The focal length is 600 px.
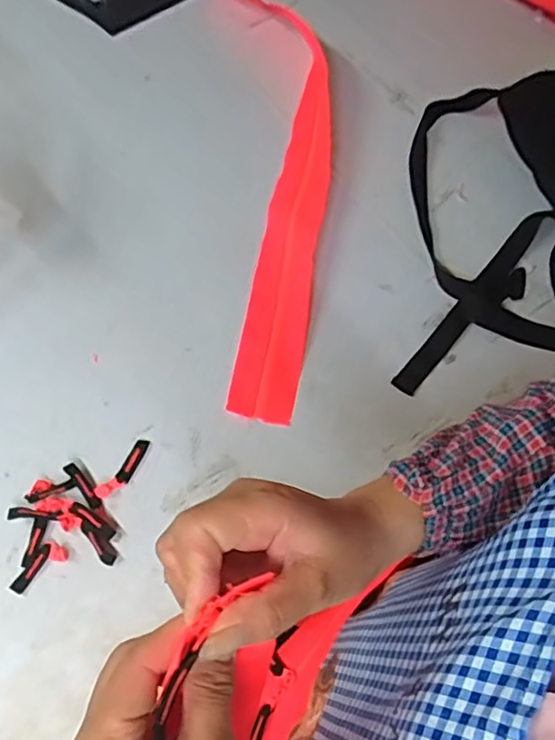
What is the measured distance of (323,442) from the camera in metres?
0.553

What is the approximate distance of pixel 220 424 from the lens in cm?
55.9

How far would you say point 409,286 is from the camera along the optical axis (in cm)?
63.6

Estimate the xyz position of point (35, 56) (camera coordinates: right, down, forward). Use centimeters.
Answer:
(-28.0, -33.9, 82.9)

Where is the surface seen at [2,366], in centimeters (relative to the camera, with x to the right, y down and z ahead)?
(-25.6, 0.7, 58.8)

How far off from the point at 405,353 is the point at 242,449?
185 millimetres

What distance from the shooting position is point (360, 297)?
0.633 meters

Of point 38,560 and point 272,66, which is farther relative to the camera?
point 272,66

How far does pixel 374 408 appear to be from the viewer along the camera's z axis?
0.565 m

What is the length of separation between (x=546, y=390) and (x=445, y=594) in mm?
147

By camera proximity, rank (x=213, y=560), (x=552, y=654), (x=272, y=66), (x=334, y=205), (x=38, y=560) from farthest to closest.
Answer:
(x=272, y=66)
(x=334, y=205)
(x=38, y=560)
(x=213, y=560)
(x=552, y=654)

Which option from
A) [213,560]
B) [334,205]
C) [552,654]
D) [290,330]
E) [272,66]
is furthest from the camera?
[272,66]

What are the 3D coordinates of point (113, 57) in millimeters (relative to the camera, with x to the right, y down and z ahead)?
(-180, -323, 786)

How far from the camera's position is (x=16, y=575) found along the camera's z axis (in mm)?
485

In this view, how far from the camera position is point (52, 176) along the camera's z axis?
0.705m

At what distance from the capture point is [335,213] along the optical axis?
0.672 meters

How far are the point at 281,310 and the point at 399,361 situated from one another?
0.125 meters

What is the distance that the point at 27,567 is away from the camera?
0.489 m

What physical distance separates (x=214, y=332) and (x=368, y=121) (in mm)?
302

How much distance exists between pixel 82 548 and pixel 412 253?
0.429 metres

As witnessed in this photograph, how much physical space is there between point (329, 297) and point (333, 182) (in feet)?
0.441

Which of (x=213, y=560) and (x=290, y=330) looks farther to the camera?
(x=290, y=330)
